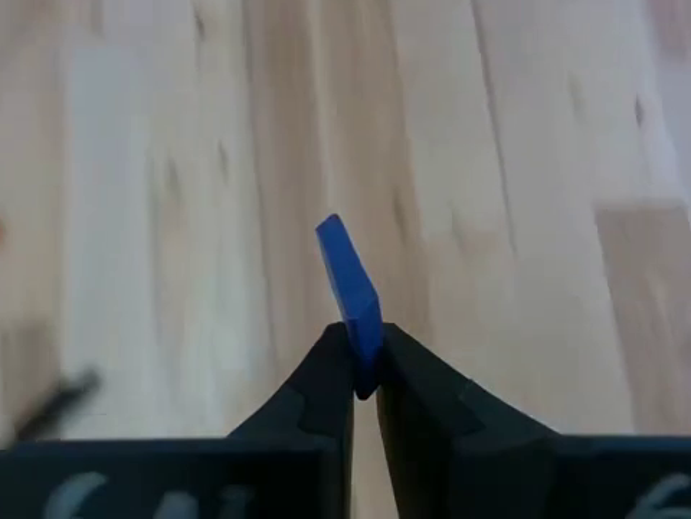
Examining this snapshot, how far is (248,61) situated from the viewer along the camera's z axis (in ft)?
0.79

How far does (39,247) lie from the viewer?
0.708 feet

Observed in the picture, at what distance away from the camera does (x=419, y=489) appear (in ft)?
0.23

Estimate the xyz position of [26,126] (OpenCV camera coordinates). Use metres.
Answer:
(-0.163, -0.068, 0.227)

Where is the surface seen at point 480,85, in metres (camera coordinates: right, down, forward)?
(0.068, -0.089, 0.242)

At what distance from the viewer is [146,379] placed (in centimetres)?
20.6

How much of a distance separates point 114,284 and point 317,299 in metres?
0.10

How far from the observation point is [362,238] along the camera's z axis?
224mm

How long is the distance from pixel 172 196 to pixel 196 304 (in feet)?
0.18

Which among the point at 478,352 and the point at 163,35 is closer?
the point at 478,352

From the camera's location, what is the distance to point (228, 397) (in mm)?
207

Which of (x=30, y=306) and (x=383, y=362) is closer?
(x=383, y=362)

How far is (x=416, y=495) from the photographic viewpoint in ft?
0.24

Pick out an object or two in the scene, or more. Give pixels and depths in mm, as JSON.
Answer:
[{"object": "blue eraser", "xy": [349, 289], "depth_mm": 104}]

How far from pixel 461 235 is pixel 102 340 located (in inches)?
6.89

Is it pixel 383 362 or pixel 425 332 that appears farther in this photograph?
pixel 425 332

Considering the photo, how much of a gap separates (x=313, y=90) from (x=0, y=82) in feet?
0.54

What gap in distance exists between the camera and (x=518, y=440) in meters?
0.06
